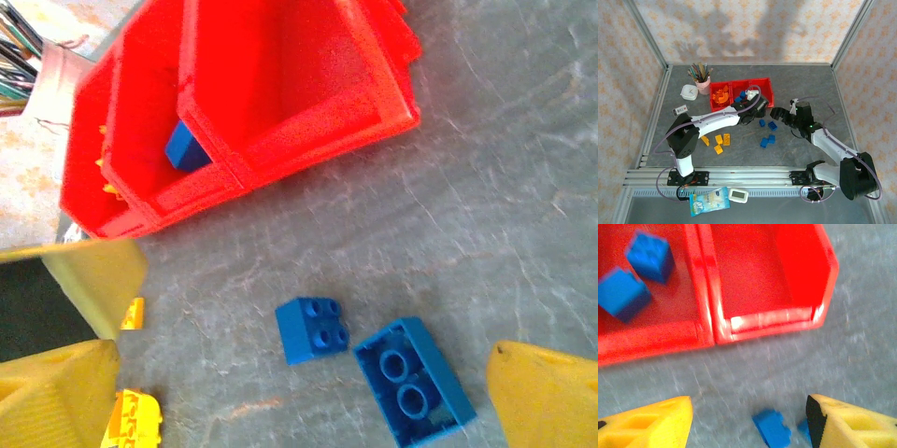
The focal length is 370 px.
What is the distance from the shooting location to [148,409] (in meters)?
0.31

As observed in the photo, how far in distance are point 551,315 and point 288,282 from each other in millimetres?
149

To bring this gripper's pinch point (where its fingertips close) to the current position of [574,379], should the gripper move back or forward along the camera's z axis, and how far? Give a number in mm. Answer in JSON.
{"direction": "back", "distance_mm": 24}

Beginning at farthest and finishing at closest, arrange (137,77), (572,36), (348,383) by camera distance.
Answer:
(137,77) → (348,383) → (572,36)

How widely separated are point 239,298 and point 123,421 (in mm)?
167

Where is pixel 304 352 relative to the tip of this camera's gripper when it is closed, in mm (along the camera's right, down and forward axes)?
(0, 33, 94)

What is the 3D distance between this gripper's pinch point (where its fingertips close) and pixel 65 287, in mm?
76

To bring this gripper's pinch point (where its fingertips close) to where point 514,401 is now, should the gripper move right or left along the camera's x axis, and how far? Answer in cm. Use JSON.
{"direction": "right", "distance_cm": 4.8}

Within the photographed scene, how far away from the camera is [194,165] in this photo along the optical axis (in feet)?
1.04

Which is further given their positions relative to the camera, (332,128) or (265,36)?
(265,36)

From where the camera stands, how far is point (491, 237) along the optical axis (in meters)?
0.17

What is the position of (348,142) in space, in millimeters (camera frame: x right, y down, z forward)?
(24, -41, 192)

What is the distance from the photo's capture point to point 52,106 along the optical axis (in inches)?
15.95

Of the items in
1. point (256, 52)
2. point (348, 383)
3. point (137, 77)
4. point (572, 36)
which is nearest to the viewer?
point (572, 36)

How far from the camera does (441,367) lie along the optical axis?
160 millimetres

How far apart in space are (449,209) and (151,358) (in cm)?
30.8

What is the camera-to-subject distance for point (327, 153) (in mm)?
203

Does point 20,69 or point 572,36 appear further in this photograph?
point 20,69

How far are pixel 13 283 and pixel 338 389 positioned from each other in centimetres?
16.5

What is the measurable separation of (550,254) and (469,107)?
0.08m

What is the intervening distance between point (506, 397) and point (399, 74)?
138 mm

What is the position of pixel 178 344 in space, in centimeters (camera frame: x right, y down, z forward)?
(-11.0, 11.0, 32.2)

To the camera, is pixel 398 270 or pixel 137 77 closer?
pixel 398 270

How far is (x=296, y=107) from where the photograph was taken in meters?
0.27

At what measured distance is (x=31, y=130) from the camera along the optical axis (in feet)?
2.27

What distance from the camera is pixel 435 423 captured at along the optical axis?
154mm

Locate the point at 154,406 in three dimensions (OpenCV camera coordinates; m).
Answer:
(-0.128, 0.160, 0.312)
